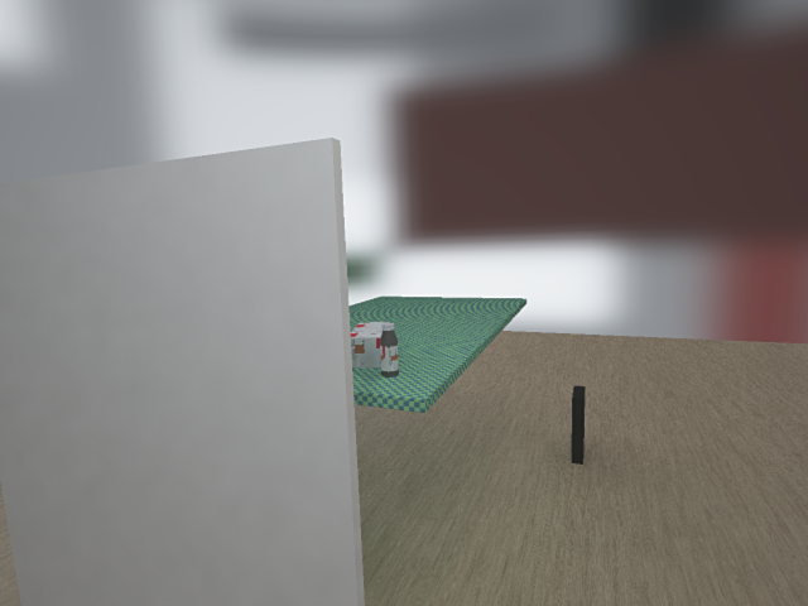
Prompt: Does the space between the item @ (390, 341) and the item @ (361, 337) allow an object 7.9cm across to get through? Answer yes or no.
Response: no

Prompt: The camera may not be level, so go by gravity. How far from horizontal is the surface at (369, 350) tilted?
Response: 90 deg

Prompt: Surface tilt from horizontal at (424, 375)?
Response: 0 deg

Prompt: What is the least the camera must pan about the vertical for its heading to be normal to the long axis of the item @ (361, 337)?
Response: 87 deg

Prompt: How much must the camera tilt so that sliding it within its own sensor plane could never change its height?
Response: 82 deg

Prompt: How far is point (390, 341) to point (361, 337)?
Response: 11.8cm

